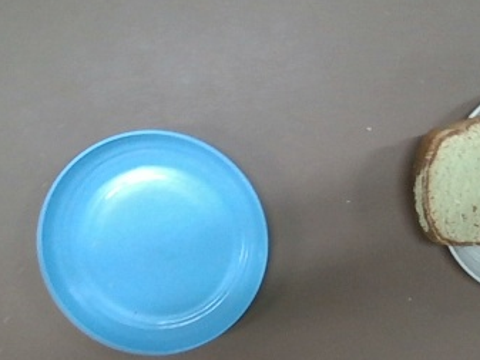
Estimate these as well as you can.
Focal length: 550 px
Determine the physical width of the blue plate.
Around 0.199 m.
